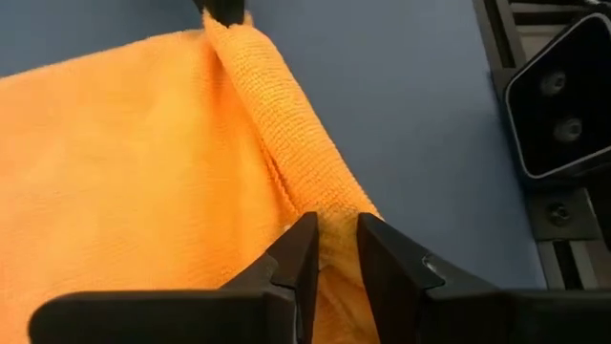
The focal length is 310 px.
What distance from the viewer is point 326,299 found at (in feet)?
0.350

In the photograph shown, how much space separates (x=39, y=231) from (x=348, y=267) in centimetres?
11.6

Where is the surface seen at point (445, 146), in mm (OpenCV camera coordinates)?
(61, -13, 136)

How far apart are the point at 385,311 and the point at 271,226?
0.052 metres

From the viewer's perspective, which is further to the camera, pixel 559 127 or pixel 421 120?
pixel 421 120

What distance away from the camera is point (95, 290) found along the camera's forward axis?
0.110 metres

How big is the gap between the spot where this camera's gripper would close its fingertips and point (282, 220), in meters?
0.021

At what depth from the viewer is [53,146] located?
128mm

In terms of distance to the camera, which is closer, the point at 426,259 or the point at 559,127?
the point at 426,259

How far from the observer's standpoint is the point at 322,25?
0.163 meters

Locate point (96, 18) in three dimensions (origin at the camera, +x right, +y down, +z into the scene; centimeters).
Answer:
(-11.1, -8.2, 16.0)

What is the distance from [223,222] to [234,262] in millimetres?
16

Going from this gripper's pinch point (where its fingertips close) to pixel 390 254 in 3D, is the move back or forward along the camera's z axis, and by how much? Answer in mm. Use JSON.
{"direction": "back", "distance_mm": 36}

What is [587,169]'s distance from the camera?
0.100 m

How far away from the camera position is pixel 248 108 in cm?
12.0

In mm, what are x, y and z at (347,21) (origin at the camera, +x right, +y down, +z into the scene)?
(21, -82, 164)

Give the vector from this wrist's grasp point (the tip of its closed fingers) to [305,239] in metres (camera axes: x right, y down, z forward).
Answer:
(-0.011, -0.002, -0.026)

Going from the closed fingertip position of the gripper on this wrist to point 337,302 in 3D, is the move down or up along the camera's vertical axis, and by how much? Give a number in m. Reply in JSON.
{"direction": "down", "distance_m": 0.025}

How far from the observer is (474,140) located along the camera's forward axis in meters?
0.137

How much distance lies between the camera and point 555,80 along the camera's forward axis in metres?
0.104

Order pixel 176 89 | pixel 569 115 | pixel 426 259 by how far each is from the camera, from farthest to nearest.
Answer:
1. pixel 176 89
2. pixel 569 115
3. pixel 426 259

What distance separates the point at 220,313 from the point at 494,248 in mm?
118

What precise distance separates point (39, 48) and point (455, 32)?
21.2 centimetres

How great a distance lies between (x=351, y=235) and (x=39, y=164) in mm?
128

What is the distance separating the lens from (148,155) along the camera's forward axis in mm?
127

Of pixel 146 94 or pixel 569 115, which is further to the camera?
pixel 146 94

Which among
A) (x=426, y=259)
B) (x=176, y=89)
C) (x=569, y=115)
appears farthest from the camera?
(x=176, y=89)
